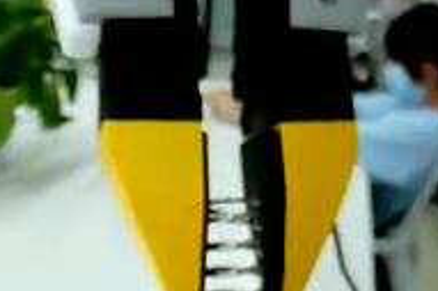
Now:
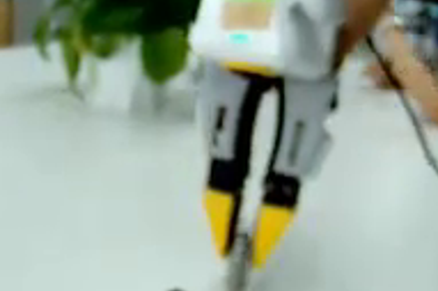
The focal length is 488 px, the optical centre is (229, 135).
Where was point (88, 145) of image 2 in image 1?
out of view
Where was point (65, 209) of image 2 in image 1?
out of view
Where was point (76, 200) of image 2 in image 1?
out of view
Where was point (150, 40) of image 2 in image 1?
out of view
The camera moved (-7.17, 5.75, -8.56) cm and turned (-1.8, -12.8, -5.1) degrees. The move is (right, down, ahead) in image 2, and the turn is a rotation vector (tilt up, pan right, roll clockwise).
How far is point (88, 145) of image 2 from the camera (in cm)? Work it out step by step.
In image 1: out of view, so can't triangulate
Estimated depth ~ 60.8 cm
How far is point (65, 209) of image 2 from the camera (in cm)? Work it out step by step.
In image 1: out of view, so can't triangulate
Estimated depth ~ 43.6 cm
